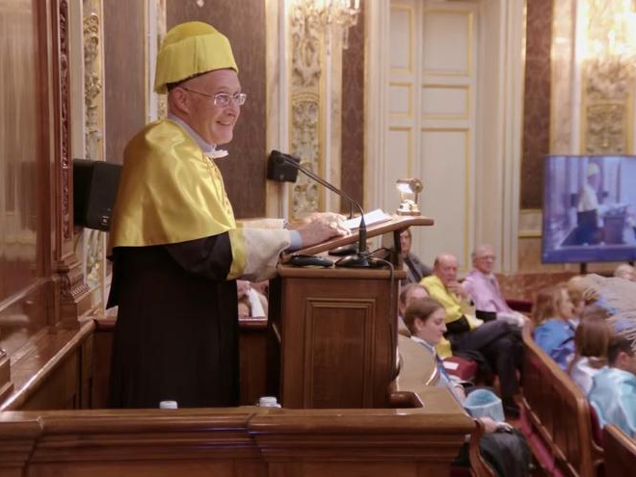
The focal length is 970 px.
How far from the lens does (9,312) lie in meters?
2.45

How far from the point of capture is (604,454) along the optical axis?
3409mm

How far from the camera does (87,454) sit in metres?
2.08

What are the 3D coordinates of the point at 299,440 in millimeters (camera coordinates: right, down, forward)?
(-40, 434, 2080)

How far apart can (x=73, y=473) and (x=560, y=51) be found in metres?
8.79

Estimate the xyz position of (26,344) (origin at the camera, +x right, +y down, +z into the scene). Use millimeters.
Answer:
(-776, 282, 2603)

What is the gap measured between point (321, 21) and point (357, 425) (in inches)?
266

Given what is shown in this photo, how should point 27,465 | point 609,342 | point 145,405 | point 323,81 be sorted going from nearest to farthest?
point 27,465, point 145,405, point 609,342, point 323,81

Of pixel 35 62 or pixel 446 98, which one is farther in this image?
pixel 446 98

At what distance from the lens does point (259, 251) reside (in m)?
2.51

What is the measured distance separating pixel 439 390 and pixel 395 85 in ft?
25.2

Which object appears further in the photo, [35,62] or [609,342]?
[609,342]

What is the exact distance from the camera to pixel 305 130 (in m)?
8.63

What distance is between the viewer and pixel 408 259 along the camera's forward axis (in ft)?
25.7

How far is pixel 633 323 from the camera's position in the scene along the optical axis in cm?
245

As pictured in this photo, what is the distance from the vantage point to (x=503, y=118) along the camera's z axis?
32.4 ft

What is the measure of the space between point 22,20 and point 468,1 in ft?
26.0

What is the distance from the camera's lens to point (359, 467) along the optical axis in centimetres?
212

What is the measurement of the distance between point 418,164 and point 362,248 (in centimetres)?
747

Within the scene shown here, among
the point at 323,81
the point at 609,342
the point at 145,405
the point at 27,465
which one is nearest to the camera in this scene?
the point at 27,465

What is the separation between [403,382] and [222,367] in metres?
0.54

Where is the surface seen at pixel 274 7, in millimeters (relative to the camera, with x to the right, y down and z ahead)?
(-371, -1960, 8224)

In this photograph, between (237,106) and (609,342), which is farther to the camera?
(609,342)
